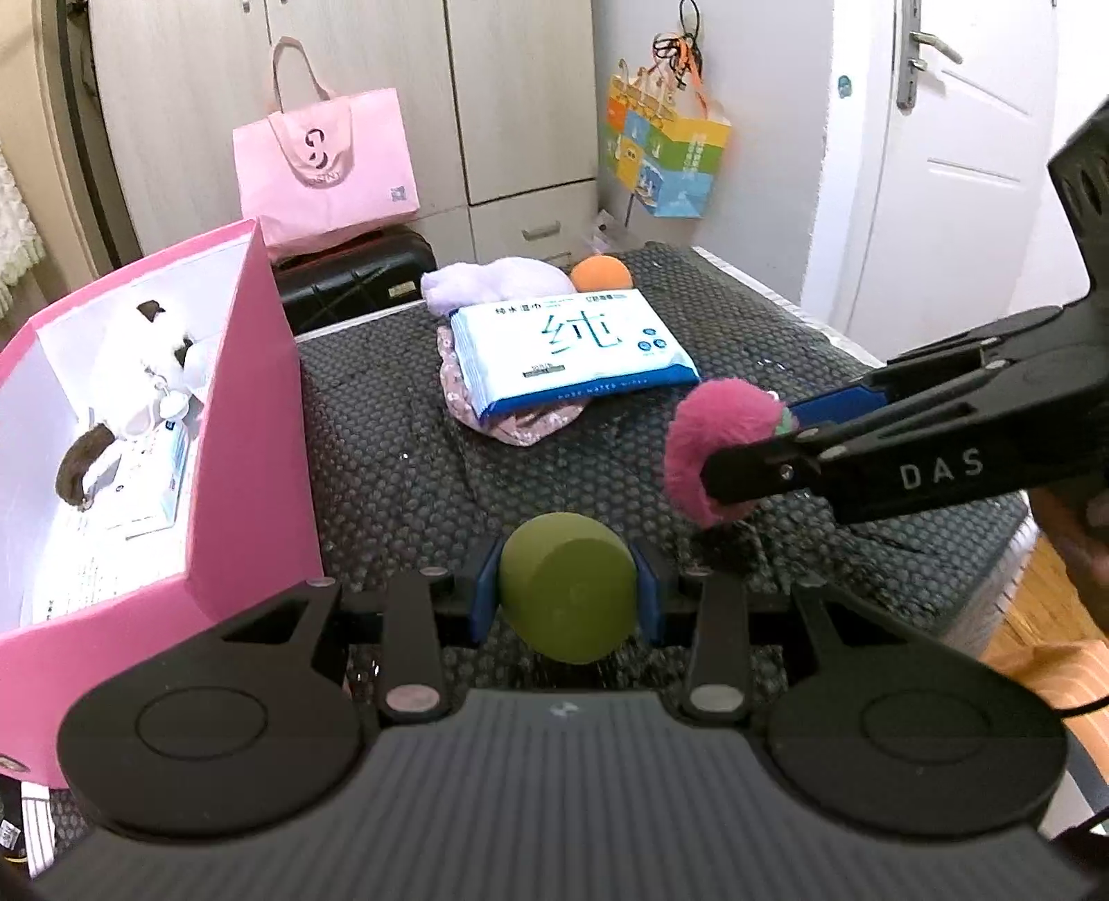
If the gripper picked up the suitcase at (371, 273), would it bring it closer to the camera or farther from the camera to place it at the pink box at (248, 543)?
Closer.
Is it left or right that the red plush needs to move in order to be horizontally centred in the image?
Left.
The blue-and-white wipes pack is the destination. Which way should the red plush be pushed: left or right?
Left.
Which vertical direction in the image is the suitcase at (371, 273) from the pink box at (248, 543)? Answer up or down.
Up.
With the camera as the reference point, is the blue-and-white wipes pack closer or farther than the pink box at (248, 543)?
Farther.
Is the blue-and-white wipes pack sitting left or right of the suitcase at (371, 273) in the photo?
Right.
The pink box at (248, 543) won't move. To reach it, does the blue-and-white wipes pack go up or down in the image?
Down.
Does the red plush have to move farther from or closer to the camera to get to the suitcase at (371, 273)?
Farther.
